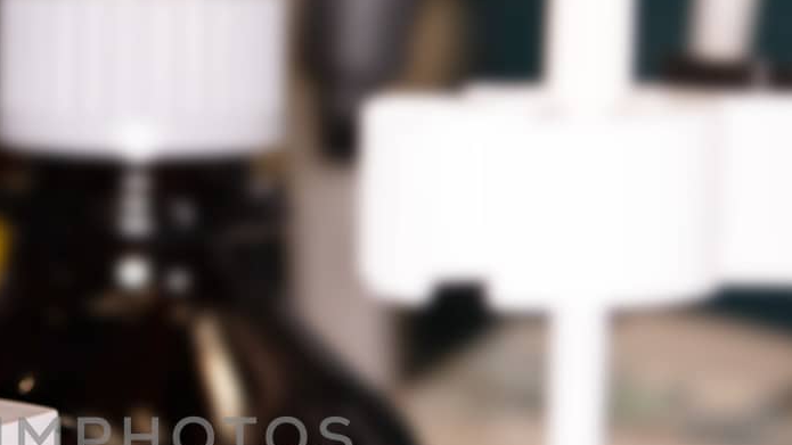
Q1. dist the bottle neck at (146, 224) to the white bottle cap at (137, 49)? Use cm. Tell me briefly.
A1. It's about 3.4 centimeters.

Q2. How far from the spot at pixel (761, 129) is the spot at pixel (147, 375)? Use cm. Tell me briefly.
A2. It comes to 11.6 centimeters.

Q3. distance camera the white bottle cap at (137, 49)
Use cm. Tell me briefly.
A3. Looks like 49.1 centimeters.

Q4. Report the depth value at the bottle neck at (146, 224). Use cm. Tell me briefly.
A4. Around 50.6 centimeters.

Q5. What's the z-distance of the spot at pixel (761, 129) from the camera? Use cm. Tell me briefly.
A5. Depth: 45.9 centimeters.

Q6. please estimate depth for the spot at pixel (378, 68)
Use cm. Tell me briefly.
A6. The camera is 63.4 centimeters from the spot at pixel (378, 68).

